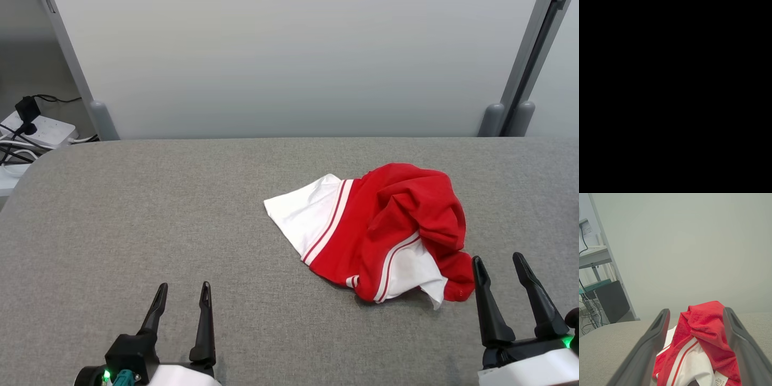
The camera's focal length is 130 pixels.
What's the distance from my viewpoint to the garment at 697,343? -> The distance between the lens and the garment at 697,343 is 224 millimeters.
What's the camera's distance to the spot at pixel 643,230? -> In camera coordinates, the spot at pixel 643,230 has a depth of 796 millimeters.
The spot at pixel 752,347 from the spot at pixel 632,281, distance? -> The straight-line distance between the spot at pixel 752,347 and the spot at pixel 632,281 is 938 millimeters.
